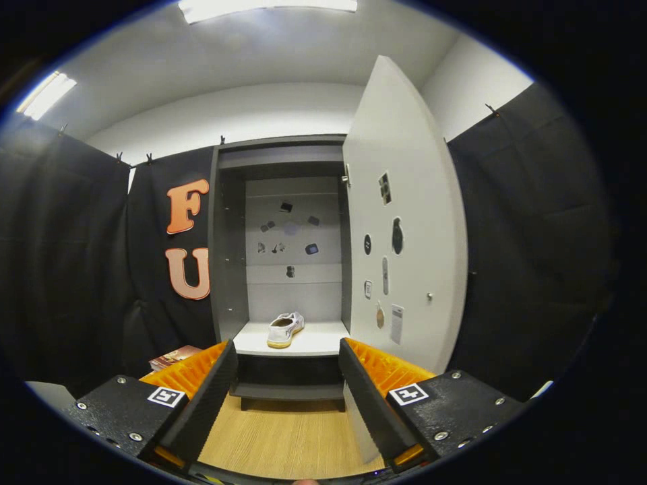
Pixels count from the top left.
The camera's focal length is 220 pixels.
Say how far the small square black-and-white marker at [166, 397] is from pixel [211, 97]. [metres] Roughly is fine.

Straight line: 1.98 m.

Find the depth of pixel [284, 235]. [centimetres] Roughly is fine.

Close to 80 cm.

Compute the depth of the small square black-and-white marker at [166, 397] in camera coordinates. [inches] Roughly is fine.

The small square black-and-white marker at [166, 397] sits about 2 in away.

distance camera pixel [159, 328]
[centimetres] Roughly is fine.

Pixel [159, 328] sits about 90 cm away.

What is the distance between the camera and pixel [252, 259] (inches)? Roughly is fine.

31 in, roughly.

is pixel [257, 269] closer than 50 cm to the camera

no

